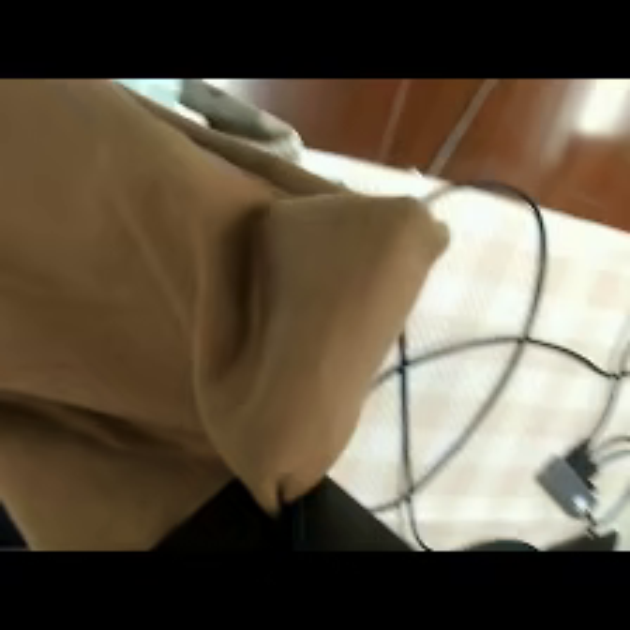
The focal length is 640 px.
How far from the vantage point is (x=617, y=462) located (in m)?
0.725

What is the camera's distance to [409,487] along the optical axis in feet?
1.946

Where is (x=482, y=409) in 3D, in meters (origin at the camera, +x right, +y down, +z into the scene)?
(0.195, 0.055, 0.601)

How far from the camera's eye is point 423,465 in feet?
1.940

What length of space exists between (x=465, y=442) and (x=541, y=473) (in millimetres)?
126

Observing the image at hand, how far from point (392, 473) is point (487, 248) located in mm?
212

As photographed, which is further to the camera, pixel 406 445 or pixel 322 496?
pixel 406 445

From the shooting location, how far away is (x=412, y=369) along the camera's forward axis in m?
0.548

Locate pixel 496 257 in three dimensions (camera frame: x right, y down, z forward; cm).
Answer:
(18.9, -7.9, 54.6)

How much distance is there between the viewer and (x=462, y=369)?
1.882 ft

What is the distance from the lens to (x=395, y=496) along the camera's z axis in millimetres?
588

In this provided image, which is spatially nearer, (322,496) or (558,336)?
(322,496)

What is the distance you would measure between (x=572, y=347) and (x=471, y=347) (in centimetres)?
13.1

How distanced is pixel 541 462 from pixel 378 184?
37.1 centimetres

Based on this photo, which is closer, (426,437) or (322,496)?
(322,496)

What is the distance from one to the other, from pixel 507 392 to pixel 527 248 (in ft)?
0.450

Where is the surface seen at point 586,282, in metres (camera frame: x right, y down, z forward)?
(0.294, -0.064, 0.607)

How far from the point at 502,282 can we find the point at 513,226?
4.9cm

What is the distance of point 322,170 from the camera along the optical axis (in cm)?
43.9

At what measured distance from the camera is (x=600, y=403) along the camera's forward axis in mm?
677

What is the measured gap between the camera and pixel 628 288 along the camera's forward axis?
63.3 centimetres
